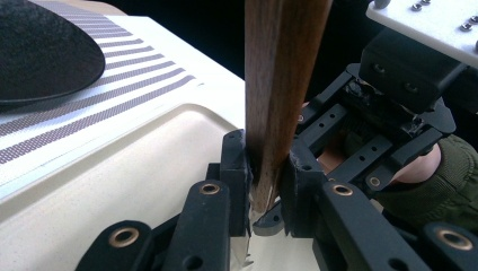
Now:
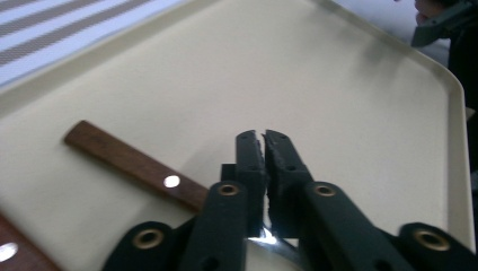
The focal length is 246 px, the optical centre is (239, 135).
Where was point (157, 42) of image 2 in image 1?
[44, 205]
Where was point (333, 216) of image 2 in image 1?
on the gripper
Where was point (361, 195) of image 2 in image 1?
out of view
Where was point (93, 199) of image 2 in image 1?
out of view
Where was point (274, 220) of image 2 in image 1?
on the gripper
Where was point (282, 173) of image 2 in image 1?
on the gripper
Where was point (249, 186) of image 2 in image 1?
on the gripper
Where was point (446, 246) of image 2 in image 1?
on the gripper
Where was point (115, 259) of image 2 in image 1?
on the gripper
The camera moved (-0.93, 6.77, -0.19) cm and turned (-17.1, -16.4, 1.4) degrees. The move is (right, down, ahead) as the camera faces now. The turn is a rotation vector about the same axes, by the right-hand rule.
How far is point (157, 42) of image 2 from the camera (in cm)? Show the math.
Match in image 1: (44, 205)
Lens distortion: small
Corrected for the turn = (44, 205) rotated by (17.1, 16.4, -1.4) degrees = (145, 128)
Disparity in y = 128 − 42 = 86 px
Pixels from centre = 128 − 135 = -7 px
Depth = (focal length × move down − pixels from centre × move ahead) / disparity = (246 × 6.77 − (-7) × (-0.19)) / 86 = (1665.42 − 1.33) / 86 = 1664.09 / 86 = 19.3 cm
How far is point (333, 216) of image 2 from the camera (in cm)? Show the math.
Match in image 1: it moves with the camera, so can't triangulate
Depth ≈ 6.0 cm
